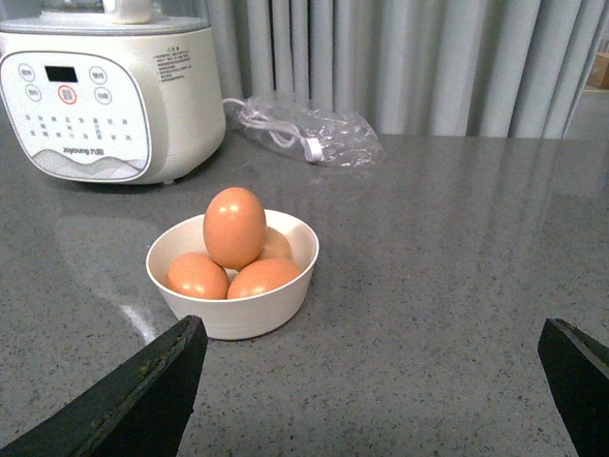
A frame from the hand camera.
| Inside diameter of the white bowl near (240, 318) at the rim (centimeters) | 11.2 |
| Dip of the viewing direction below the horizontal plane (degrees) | 29 |
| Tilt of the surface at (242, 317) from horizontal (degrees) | 74 |
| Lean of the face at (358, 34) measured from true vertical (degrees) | 1 |
